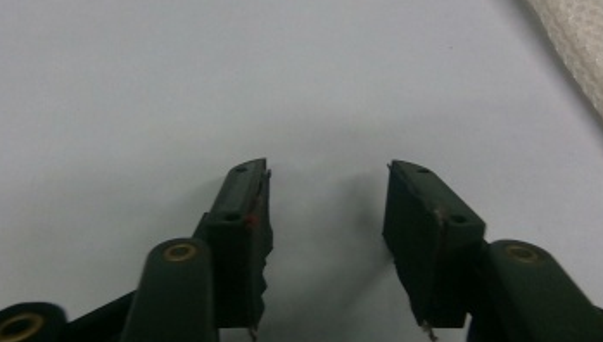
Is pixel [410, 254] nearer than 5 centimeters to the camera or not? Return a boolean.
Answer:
false
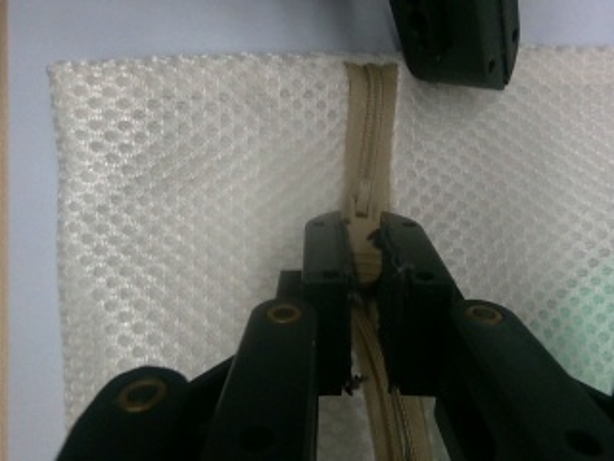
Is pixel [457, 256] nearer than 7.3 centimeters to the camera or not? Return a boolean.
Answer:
false
